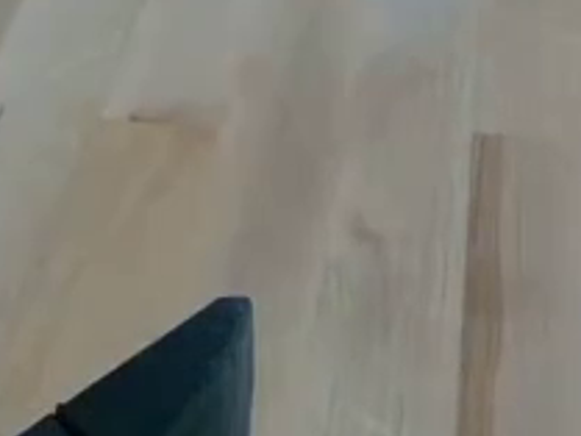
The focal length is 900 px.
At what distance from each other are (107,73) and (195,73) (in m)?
0.032

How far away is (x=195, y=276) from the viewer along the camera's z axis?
0.281 meters

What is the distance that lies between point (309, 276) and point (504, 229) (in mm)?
65

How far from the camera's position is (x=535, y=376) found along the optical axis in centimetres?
25.8

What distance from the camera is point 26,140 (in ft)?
1.032

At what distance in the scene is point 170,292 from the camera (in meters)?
0.278

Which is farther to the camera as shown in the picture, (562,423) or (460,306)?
(460,306)

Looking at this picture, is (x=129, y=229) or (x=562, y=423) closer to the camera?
(x=562, y=423)

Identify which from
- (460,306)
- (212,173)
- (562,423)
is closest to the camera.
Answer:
(562,423)

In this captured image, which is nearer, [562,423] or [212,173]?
[562,423]

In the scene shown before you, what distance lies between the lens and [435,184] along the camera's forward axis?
11.81 inches

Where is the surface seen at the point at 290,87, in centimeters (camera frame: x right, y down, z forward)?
(0.1, -4.7, 32.7)

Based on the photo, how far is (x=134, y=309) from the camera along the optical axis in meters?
0.275

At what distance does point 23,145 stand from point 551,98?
18.6 centimetres

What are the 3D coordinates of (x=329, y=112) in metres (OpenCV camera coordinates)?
(0.014, -0.038, 0.321)

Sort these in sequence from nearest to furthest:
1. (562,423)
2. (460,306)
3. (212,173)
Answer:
(562,423) < (460,306) < (212,173)

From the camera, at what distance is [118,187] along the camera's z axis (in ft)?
0.993

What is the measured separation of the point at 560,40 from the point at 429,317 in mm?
136

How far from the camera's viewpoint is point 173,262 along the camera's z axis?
0.284 meters

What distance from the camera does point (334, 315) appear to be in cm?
27.2

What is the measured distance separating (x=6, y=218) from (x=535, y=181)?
0.172 metres

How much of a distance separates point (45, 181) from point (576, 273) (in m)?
0.173

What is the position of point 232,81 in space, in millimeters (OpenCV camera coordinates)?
(-20, -50, 330)
